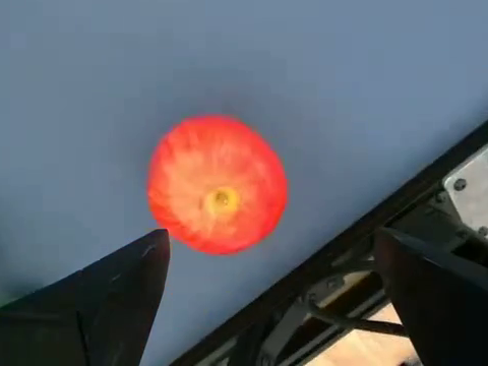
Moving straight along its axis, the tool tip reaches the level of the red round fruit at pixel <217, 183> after 45 millimeters.
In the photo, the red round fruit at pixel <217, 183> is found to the left of the gripper.
